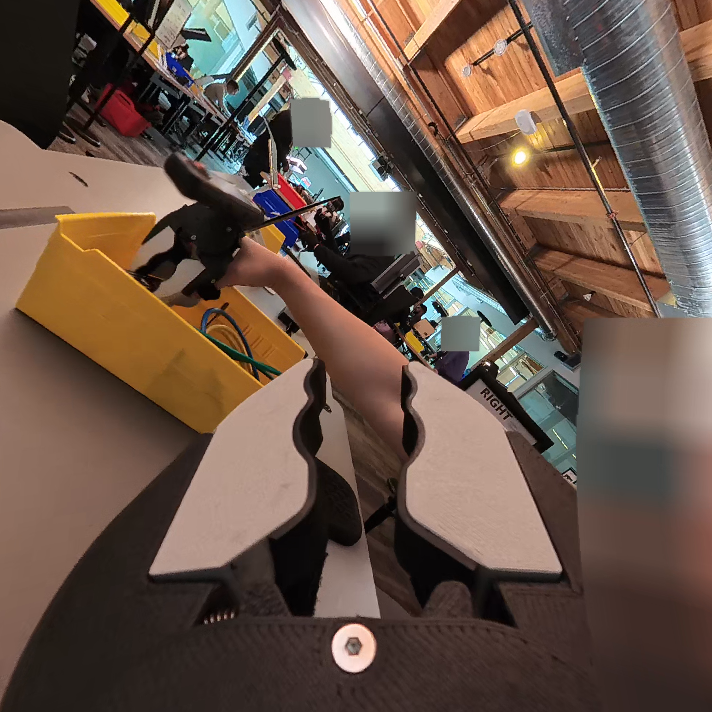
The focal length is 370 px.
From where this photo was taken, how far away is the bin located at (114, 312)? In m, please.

Roughly 0.36 metres from the viewpoint.

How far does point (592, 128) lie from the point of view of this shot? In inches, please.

Roughly 147 inches.

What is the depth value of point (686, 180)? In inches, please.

It's 90 inches away.

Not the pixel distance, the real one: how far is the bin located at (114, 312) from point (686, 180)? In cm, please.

Looks like 309 centimetres.

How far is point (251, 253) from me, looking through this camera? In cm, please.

It's 50 centimetres away.

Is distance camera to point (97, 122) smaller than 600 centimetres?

yes

